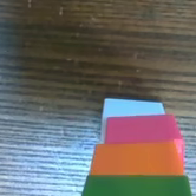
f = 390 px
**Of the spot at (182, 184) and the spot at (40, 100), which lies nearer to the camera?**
The spot at (182, 184).

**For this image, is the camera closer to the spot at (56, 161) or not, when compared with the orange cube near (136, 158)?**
No.

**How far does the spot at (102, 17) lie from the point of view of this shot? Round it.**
0.17 metres.

